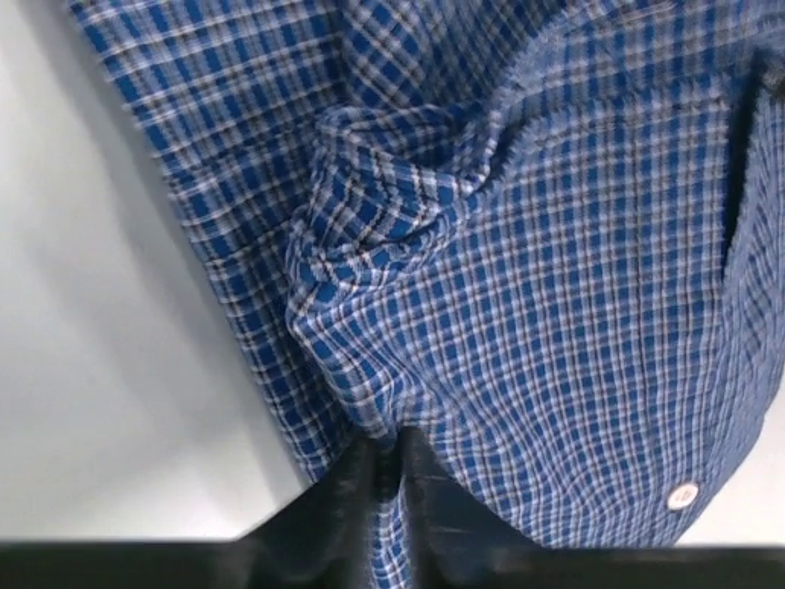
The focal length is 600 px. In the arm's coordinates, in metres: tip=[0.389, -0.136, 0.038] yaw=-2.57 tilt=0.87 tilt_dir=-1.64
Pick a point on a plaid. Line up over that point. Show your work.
Plaid: pixel (495, 224)
Spot straight below the gripper: (385, 440)
Offset right in the image ≈ 0.040 m
Offset up in the image ≈ 0.053 m
Image right, in the arm's axes = (cos(yaw), sin(yaw)) = (cos(-2.57), sin(-2.57)) = (-0.841, -0.541)
Image up, in the arm's axes = (-sin(yaw), cos(yaw)) = (0.541, -0.841)
Move = offset right × image right + offset up × image up = 0.040 × (-0.841, -0.541) + 0.053 × (0.541, -0.841) = (-0.005, -0.066) m
New position = tip + move = (0.389, -0.136) + (-0.005, -0.066) = (0.384, -0.202) m
Length of the move = √((-0.005)² + (-0.066)²) = 0.066 m
Lined up to begin with (within 0.02 m)? 0.066 ≥ 0.02, so no
